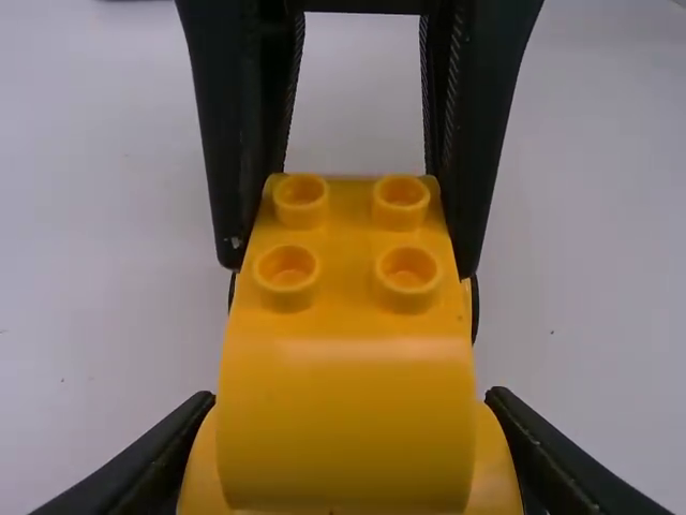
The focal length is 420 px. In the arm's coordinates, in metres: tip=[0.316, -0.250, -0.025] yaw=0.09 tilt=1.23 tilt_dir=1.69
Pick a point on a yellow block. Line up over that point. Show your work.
Yellow block: at (346, 412)
Where the gripper would land: (354, 413)
Gap right in the image ≈ 0.002 m
Gap up in the image ≈ -0.016 m
Image right, in the arm's axes = (cos(yaw), sin(yaw)) = (cos(0.09), sin(0.09)) = (0.996, 0.090)
Image up, in the arm's axes = (-sin(yaw), cos(yaw)) = (-0.090, 0.996)
Move = gap right · image right + gap up · image up = 0.002 · (0.996, 0.090) + (-0.016) · (-0.090, 0.996) = (0.003, -0.016) m
Goal = tip + move = (0.316, -0.250) + (0.003, -0.016) = (0.319, -0.266) m
Distance to move = √(0.003² + (-0.016)²) = 0.016 m
Lined up before the move (within 0.02 m)? 0.016 < 0.02, so yes
